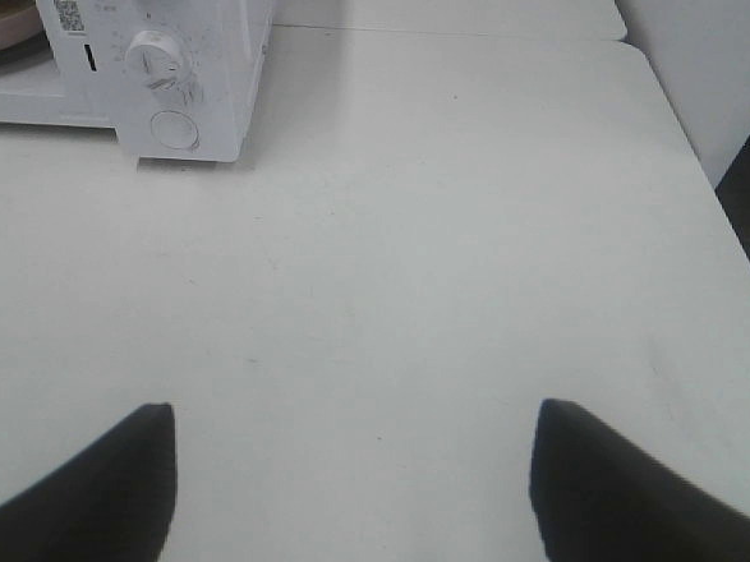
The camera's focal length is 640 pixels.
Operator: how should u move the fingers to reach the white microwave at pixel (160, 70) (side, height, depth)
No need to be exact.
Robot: left: 124 mm; up: 51 mm; forward: 360 mm
